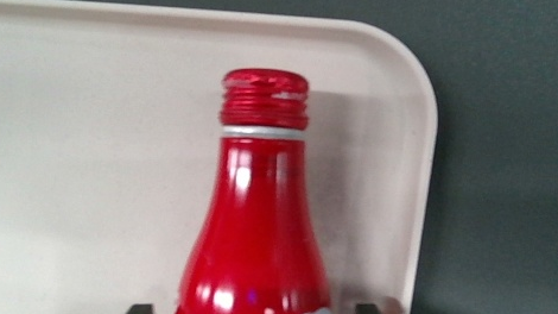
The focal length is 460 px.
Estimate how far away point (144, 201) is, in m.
0.191
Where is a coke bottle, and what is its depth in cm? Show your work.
Pixel: (254, 258)
Opposite edges: (190, 258), (322, 260)
Size in pixels = √((322 − 190)² + (260 − 258)²) = 132 px
Physical size ≈ 4.2 cm
Depth = focal length × physical size / size in pixels = 460 × 4.2 / 132 = 14.6 cm
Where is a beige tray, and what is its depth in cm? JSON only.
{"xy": [33, 151], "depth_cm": 20.0}
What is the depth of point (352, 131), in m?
0.174
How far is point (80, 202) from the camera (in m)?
0.196
